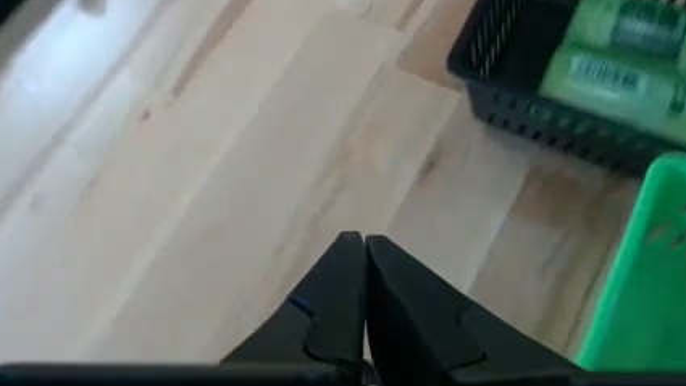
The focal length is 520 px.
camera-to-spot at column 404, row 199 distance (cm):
24.5
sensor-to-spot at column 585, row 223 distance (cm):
23.3
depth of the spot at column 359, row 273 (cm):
8.7
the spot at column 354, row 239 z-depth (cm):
10.3
